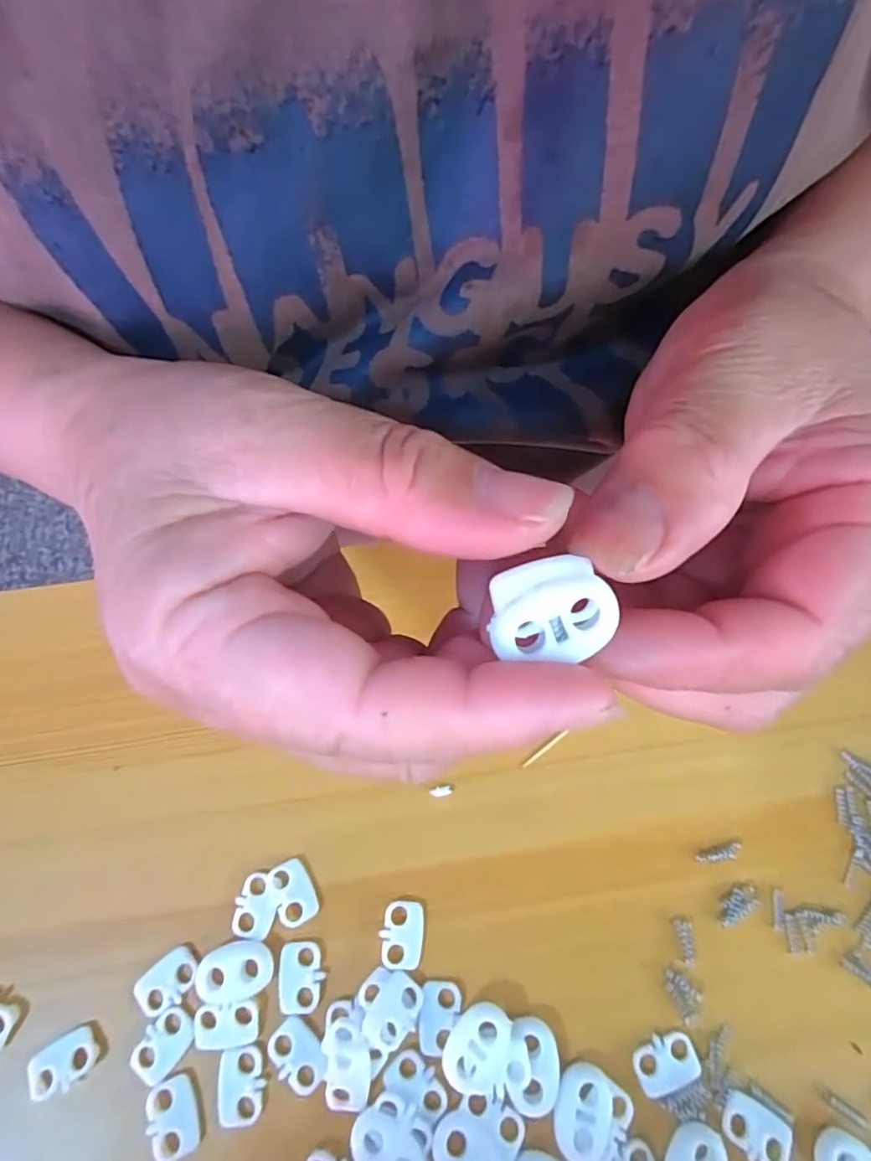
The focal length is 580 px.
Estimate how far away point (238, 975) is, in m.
0.173
